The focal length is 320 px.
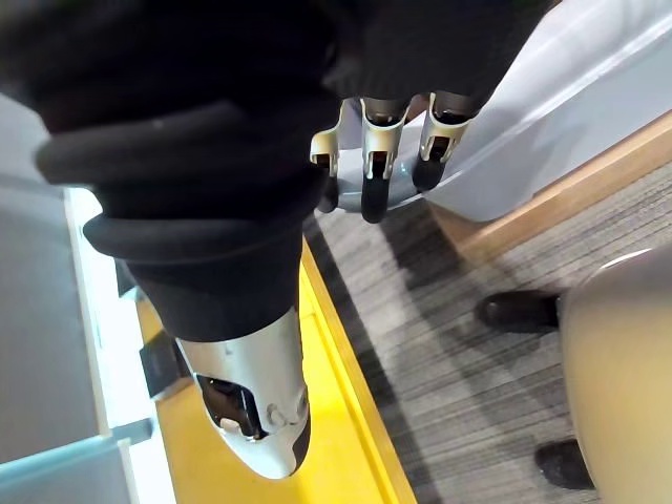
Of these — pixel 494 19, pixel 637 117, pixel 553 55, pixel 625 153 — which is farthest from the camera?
pixel 625 153

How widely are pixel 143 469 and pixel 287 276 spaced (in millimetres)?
1075

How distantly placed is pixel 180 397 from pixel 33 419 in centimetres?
41.2

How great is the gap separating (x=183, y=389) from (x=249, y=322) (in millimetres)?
679

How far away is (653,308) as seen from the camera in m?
0.14

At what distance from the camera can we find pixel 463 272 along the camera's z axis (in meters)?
0.60

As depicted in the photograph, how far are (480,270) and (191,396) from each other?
601mm

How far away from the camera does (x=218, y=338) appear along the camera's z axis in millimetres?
68

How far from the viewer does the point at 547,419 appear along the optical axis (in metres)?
0.51

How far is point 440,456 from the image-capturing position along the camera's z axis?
0.58 m

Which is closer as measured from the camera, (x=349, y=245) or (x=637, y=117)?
(x=637, y=117)

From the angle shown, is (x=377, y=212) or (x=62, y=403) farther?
(x=62, y=403)

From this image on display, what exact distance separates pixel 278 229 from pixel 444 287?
606 millimetres

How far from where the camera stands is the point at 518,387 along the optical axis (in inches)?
21.09

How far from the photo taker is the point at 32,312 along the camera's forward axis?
0.84 m

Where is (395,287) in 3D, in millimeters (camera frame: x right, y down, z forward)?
(143, 51, 667)

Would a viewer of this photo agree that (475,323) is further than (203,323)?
Yes

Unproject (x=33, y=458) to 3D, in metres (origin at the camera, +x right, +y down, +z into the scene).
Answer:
(-0.662, 0.442, 0.700)

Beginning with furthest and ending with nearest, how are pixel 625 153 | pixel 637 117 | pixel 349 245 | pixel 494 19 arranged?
pixel 349 245 > pixel 625 153 > pixel 637 117 > pixel 494 19

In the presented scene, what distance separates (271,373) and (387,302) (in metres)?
0.61

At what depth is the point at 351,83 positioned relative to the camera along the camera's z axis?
0.07m

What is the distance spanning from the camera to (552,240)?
53.4cm

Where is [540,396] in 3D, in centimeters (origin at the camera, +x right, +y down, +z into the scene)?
(34.9, 21.9, 52.0)
